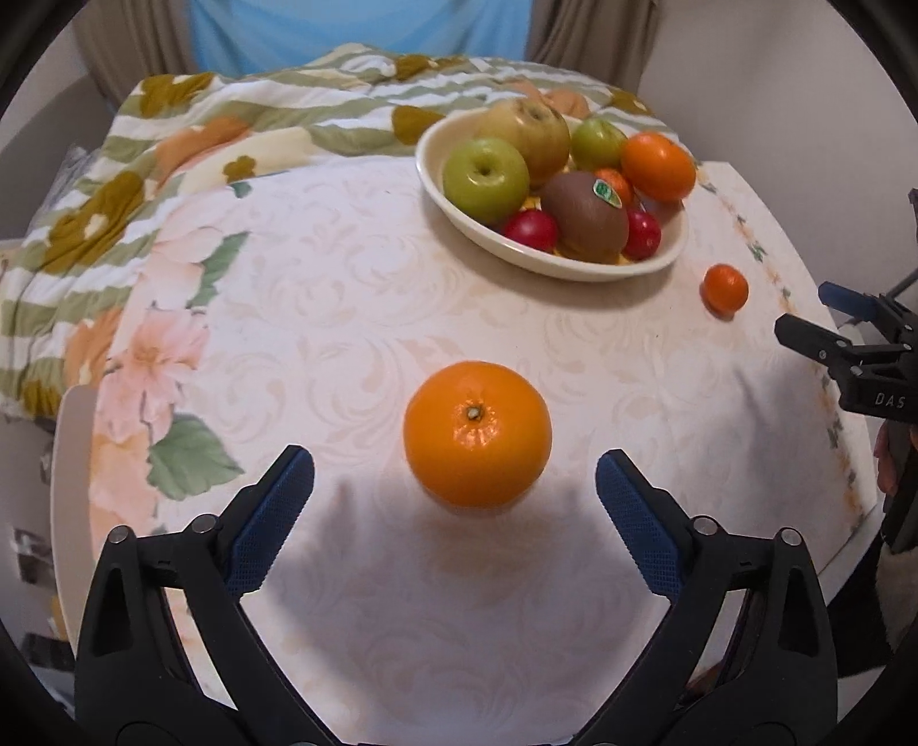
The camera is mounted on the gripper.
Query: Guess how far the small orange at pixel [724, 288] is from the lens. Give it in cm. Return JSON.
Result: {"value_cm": 19.2}
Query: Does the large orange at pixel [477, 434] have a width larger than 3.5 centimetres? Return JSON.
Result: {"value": true}
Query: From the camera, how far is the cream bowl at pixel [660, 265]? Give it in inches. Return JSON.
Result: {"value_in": 6.9}
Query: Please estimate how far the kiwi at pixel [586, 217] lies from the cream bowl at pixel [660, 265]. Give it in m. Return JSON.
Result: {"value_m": 0.052}
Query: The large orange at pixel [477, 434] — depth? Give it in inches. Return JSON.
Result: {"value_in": 4.6}
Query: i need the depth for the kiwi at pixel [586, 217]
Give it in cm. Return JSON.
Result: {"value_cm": 18.2}
